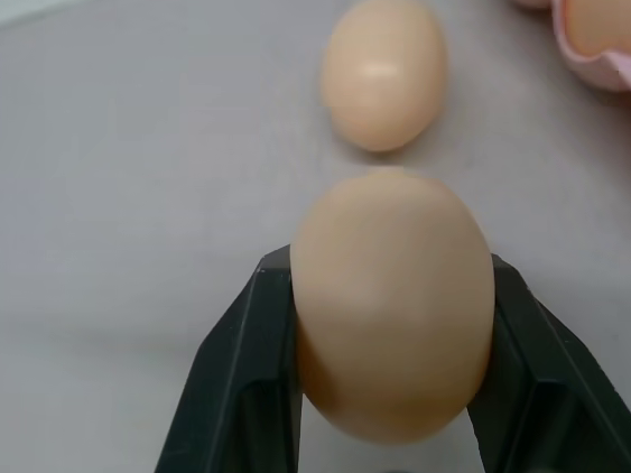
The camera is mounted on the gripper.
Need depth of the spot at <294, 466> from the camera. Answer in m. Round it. About 0.06 m.
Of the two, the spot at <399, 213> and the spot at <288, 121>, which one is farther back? The spot at <288, 121>.
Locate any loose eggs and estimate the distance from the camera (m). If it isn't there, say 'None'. <393, 300>, 0.06 m
